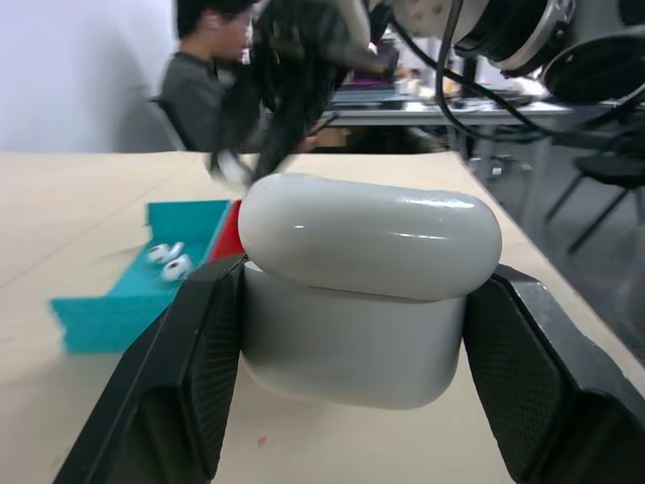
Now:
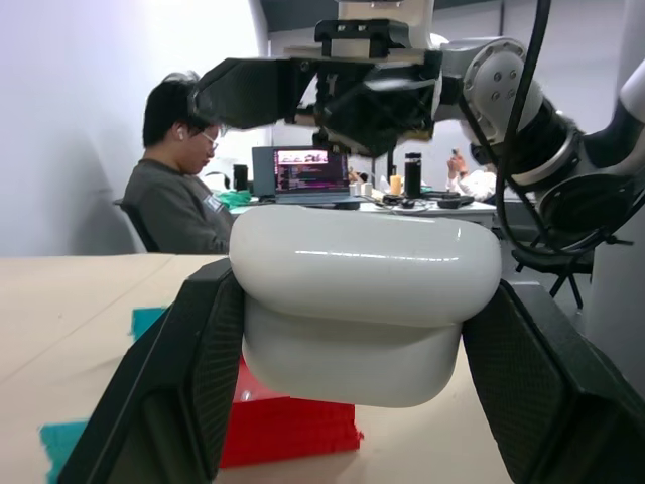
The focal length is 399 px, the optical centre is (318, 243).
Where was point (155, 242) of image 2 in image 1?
[190, 139]
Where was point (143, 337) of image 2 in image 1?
on the gripper
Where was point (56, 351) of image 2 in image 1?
[85, 238]
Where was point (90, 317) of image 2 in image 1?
[117, 209]
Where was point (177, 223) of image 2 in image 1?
[210, 121]
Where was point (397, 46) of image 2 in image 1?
out of view
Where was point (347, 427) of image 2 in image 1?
hidden
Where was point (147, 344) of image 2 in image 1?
on the gripper
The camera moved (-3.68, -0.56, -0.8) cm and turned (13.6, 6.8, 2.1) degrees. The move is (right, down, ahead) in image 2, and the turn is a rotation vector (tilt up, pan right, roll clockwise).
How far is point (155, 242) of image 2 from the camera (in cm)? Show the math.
Same point in image 1: (190, 139)
Lens distortion: small
With the camera's turn undone = (190, 139) rotated by (-13.6, -6.8, -2.1) degrees = (138, 239)
Parallax in x = 138 − 155 = -17 px
Pixels from centre = 138 − 318 = -180 px
Depth = (focal length × move right − pixels from centre × move ahead) ÷ parallax = (399 × (-3.68) − (-180) × (-0.8)) ÷ (-17) = (-1468.32 − 144) ÷ (-17) = -1612.32 ÷ (-17) = 94.8 cm
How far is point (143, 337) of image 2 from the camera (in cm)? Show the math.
Same point in image 1: it moves with the camera, so can't triangulate
Estimated depth ≈ 6.6 cm
